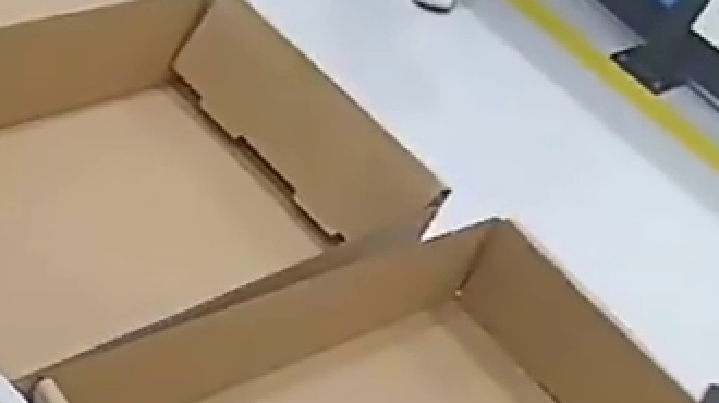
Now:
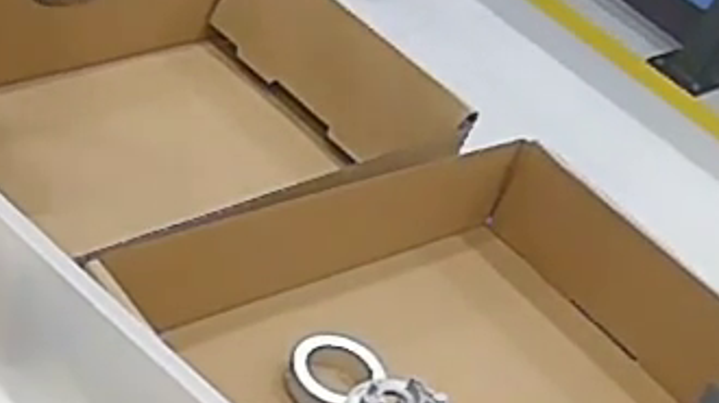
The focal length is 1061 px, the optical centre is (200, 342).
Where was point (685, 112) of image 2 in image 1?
[646, 111]
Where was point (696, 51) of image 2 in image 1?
[658, 47]
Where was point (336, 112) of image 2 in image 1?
[303, 174]
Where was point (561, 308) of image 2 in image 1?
[530, 395]
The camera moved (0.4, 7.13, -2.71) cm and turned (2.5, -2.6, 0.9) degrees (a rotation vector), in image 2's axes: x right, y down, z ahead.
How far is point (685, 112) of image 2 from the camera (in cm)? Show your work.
Same point in image 1: (646, 111)
Lens distortion: too large to triangulate
Depth by eye ≈ 197.9 cm
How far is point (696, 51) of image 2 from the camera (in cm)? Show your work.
Same point in image 1: (658, 47)
Lens distortion: too large to triangulate
Depth by eye ≈ 204.6 cm
